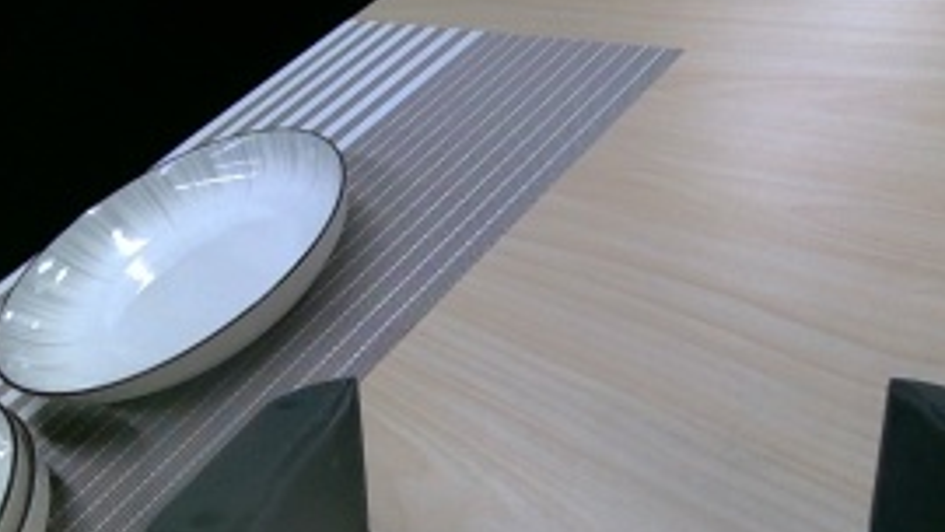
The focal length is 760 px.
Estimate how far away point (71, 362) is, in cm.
35.4
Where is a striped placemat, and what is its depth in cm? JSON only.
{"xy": [456, 110], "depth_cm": 42.7}
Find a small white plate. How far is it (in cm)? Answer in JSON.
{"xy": [180, 267], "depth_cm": 40.3}
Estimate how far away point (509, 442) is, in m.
0.261
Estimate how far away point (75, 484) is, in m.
0.312
